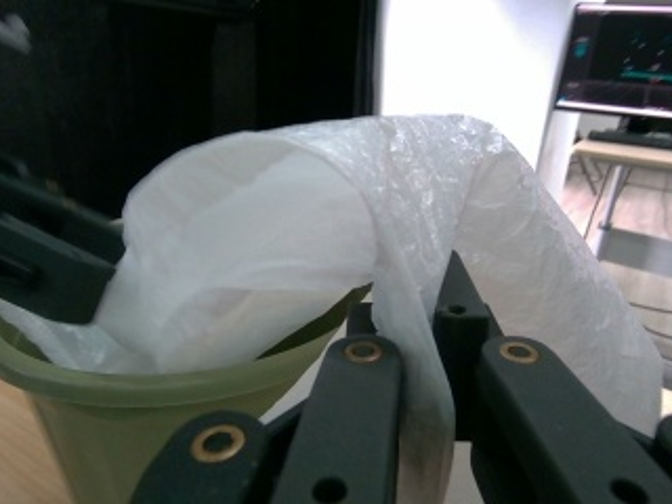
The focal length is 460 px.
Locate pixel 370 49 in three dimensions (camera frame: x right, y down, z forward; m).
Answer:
(0.124, -0.705, 1.577)

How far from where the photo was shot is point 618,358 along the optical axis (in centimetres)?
14.9

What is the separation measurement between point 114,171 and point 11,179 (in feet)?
4.27

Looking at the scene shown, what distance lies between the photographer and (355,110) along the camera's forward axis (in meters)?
1.63

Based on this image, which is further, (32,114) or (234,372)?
(32,114)

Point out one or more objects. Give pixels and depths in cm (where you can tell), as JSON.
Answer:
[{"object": "bin", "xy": [141, 421], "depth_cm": 19.2}, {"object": "bag", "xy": [349, 234]}]

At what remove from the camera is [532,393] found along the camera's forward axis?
60 mm

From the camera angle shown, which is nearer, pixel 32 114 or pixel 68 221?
pixel 68 221

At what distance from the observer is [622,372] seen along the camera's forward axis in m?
0.15

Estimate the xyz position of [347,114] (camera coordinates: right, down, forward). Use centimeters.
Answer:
(4.6, -49.6, 164.7)

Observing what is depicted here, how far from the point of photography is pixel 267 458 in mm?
58

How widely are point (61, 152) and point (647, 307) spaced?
2241mm

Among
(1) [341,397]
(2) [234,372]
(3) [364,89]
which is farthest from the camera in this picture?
(3) [364,89]

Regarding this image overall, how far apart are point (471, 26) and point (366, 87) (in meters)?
0.43

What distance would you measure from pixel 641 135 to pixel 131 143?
5.505 feet

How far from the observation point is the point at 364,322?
93 millimetres

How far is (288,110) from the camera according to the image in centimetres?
171.2

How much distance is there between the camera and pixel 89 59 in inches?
48.46
